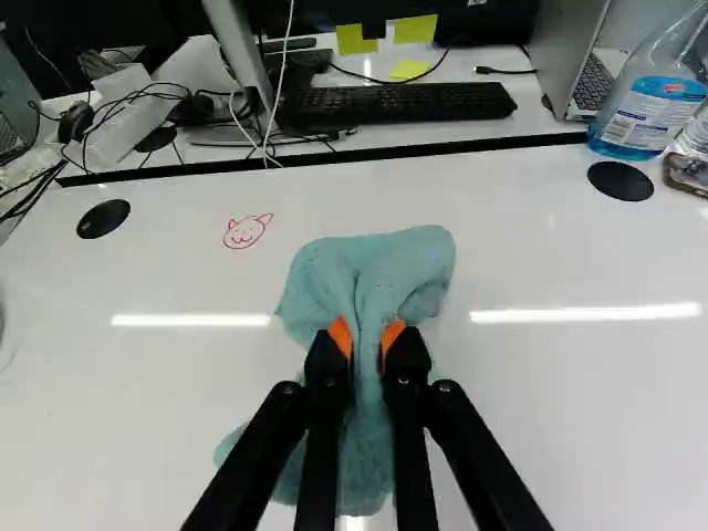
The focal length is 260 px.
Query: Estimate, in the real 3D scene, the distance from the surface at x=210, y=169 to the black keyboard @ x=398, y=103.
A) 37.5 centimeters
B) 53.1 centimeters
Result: A)
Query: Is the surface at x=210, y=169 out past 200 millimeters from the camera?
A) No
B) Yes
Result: B)
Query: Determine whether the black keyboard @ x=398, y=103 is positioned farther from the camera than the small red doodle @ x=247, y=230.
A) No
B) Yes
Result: B)
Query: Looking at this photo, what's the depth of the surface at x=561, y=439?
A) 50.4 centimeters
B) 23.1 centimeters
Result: B)
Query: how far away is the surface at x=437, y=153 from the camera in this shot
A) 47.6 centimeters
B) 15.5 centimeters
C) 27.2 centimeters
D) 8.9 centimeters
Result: A)
